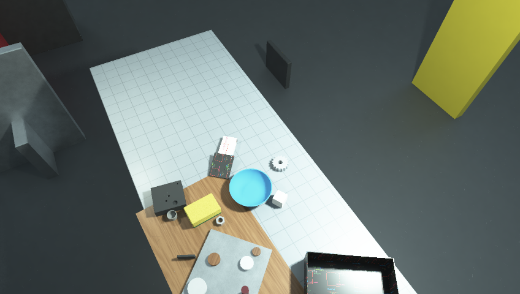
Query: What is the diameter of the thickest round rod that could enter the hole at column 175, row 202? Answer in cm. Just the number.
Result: 1.6
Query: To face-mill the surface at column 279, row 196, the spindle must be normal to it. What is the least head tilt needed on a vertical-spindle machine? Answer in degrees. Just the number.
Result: 0
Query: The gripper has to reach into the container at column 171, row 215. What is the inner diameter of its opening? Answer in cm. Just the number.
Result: 2.8
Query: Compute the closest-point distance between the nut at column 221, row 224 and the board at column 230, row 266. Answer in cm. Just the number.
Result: 2.1
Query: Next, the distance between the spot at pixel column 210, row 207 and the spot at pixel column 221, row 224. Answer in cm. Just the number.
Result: 6.4
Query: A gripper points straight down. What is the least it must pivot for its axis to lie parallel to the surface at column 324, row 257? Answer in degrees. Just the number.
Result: 1
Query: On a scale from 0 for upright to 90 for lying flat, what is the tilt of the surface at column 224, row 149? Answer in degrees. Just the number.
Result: 90
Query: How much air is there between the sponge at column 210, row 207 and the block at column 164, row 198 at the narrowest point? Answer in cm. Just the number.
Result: 1.0
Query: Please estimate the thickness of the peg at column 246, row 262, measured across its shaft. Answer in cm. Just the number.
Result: 3.9
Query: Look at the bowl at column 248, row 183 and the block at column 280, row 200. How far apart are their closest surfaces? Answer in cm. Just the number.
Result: 1.1
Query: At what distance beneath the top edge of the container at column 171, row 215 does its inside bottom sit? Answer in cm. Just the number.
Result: 1.6
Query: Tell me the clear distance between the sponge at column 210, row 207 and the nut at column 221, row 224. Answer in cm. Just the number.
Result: 1.1
